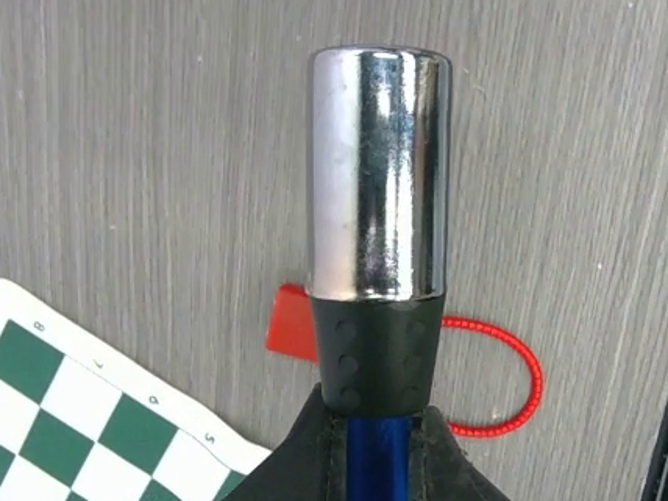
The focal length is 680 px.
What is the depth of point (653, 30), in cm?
29.4
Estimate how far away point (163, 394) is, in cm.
36.8
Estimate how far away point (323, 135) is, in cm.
10.4
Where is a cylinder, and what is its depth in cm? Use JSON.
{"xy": [376, 85], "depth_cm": 10.1}
